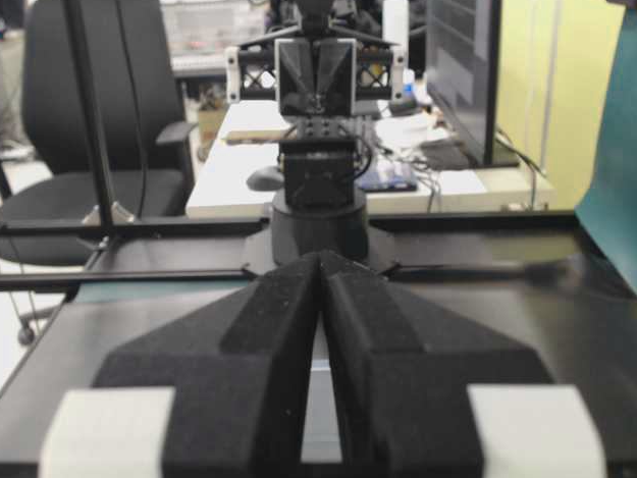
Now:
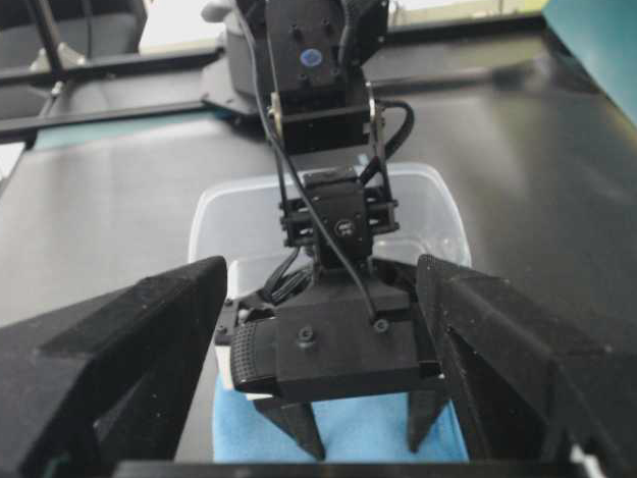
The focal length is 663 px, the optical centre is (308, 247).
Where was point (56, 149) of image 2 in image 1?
[96, 304]
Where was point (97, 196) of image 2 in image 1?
hidden
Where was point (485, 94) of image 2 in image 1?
[519, 289]
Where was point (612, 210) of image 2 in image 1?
out of view
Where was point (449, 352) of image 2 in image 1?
on the gripper
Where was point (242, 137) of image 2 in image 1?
hidden
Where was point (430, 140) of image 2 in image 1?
hidden
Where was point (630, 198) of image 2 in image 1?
out of view
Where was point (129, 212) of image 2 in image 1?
hidden
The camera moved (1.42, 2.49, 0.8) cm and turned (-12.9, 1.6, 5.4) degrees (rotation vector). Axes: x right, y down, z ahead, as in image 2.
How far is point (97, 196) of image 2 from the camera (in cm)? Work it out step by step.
In image 1: hidden, so can't triangulate
Depth by eye ≈ 58.1 cm
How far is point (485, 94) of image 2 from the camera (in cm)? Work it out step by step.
In image 1: (519, 289)
Lens distortion: small
Without the rotation = (519, 289) rotated by (12.9, -1.6, -5.4) degrees = (498, 120)
Shift in y = 120 - 94 = 26 px
Pixels from centre = 120 - 247 = -127 px
Depth = (focal length * move down - pixels from centre * move ahead) / shift = (663 * 2.49 - (-127) * 0.8) / 26 = (1650.87 - (-101.6)) / 26 = 1752.47 / 26 = 67.4 cm
